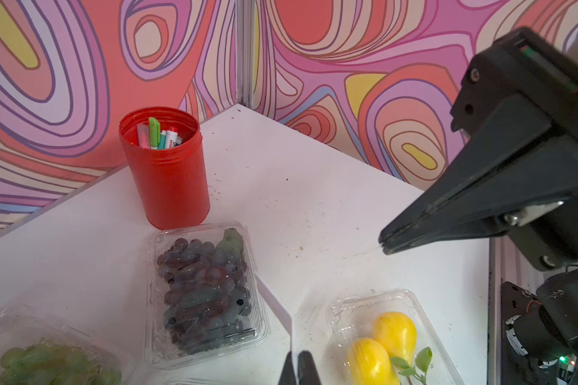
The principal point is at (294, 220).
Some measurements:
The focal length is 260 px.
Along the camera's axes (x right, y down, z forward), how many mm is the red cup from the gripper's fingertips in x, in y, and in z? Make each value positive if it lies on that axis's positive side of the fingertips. (-182, -108, 278)
